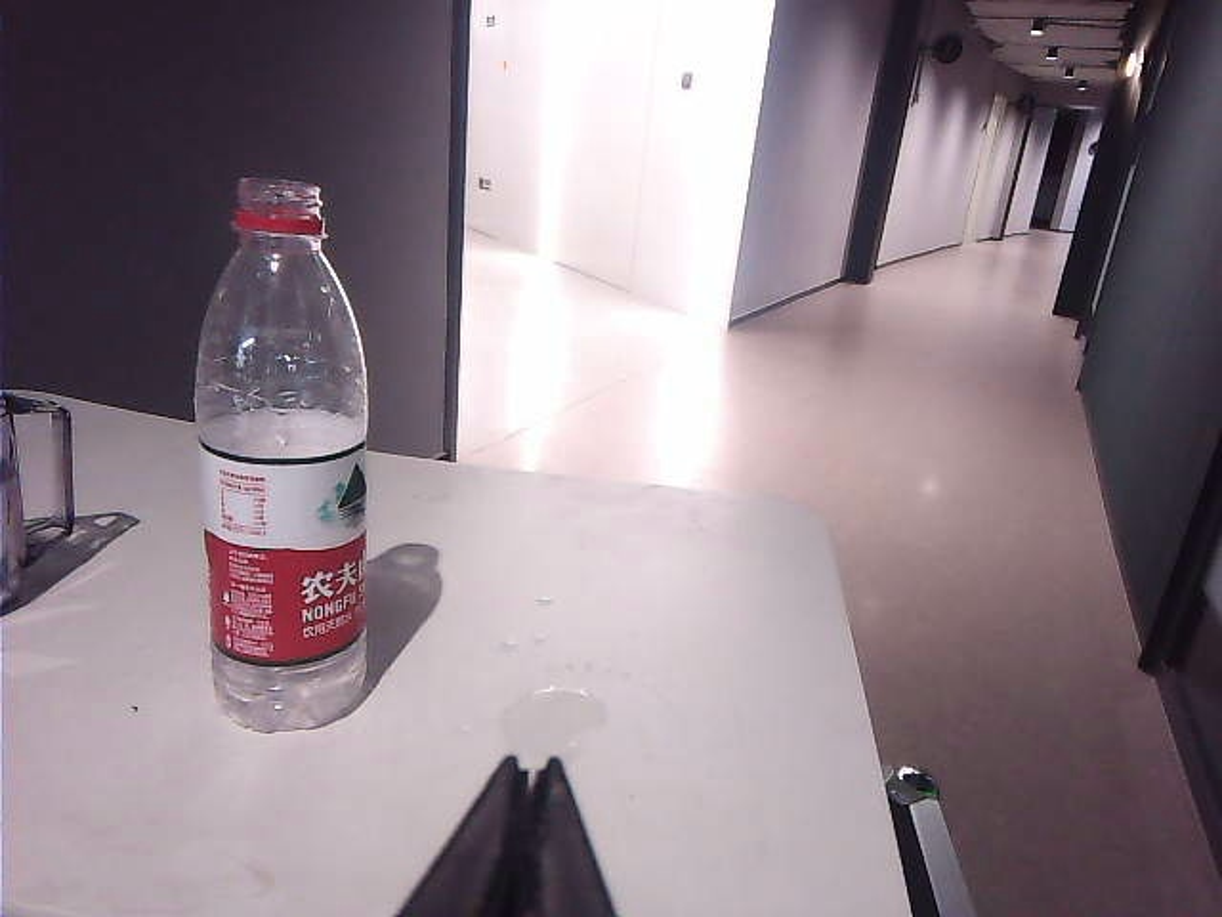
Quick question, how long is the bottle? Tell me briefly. I'd put the bottle at 9.1 inches.
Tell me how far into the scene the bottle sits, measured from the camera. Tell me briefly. I'd say 13.0 inches.
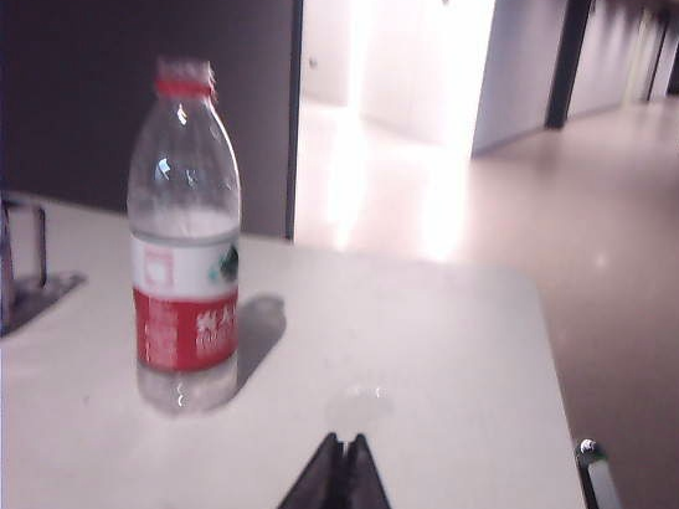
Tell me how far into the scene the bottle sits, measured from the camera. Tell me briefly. I'd say 12.9 inches.
